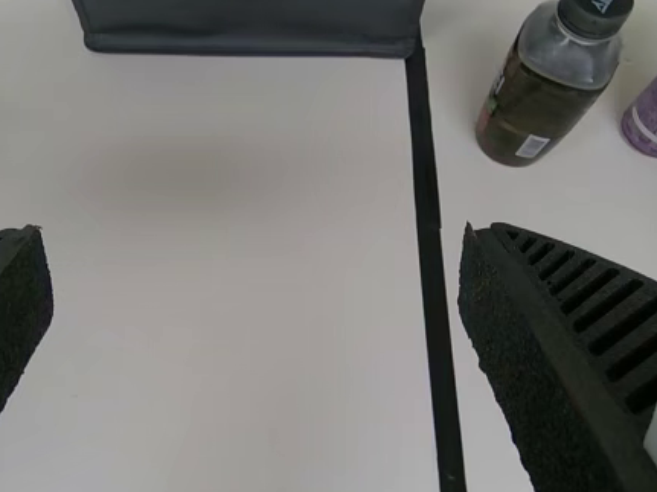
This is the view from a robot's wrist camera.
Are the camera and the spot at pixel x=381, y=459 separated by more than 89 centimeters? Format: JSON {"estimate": false}
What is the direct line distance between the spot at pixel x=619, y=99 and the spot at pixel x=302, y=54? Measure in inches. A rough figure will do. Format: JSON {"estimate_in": 11}
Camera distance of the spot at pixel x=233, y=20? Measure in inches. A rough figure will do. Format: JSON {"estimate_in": 20}
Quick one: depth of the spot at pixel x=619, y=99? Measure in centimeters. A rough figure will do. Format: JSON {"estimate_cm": 54}
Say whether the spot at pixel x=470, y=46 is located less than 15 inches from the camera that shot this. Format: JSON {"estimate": false}
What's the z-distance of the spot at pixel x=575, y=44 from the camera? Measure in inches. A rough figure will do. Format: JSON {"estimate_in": 15}
